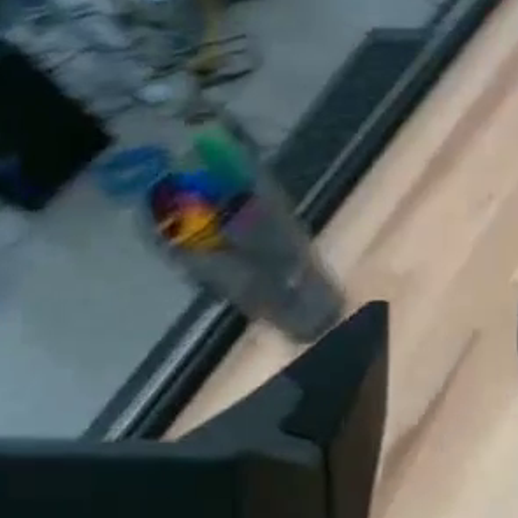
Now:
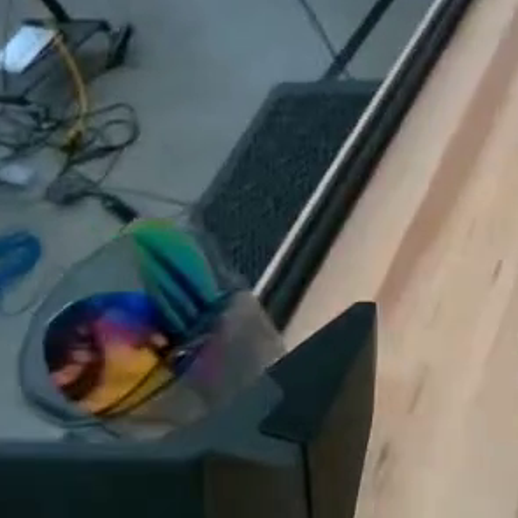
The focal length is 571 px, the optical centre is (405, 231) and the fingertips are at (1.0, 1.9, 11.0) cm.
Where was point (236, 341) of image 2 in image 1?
[266, 216]
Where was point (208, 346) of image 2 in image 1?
[243, 214]
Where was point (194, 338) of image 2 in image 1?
[237, 208]
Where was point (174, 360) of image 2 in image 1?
[223, 219]
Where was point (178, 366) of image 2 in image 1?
[224, 222]
